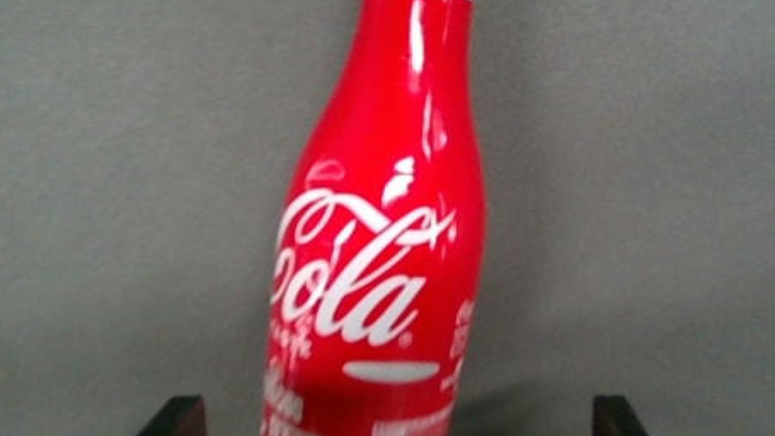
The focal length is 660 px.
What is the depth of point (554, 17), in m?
0.19
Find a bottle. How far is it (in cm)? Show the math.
Pixel: (382, 225)
Edge pixels: (279, 235), (478, 259)
Size in pixels = √((478 − 279)² + (259 − 235)²) = 200 px
Real size ≈ 4.8 cm
Depth = focal length × real size / size in pixels = 660 × 4.8 / 200 = 15.8 cm
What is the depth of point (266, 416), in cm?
16.2
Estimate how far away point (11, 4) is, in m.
0.19
